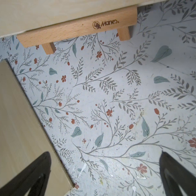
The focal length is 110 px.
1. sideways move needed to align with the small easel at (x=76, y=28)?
4.6 centimeters to the left.
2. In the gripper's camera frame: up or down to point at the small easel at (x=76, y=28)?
Up.
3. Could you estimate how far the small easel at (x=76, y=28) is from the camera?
Around 16.5 centimeters.
